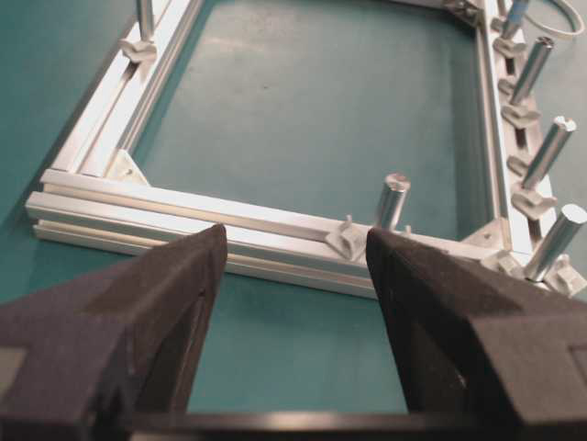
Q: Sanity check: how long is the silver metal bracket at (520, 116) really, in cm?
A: approximately 2.6 cm
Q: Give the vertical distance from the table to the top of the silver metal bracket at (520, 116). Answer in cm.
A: approximately 3.5 cm
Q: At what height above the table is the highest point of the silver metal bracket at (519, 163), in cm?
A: approximately 3.5 cm
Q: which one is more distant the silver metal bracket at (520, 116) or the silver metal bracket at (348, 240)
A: the silver metal bracket at (520, 116)
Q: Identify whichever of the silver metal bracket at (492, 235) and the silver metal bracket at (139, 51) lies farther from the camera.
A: the silver metal bracket at (139, 51)
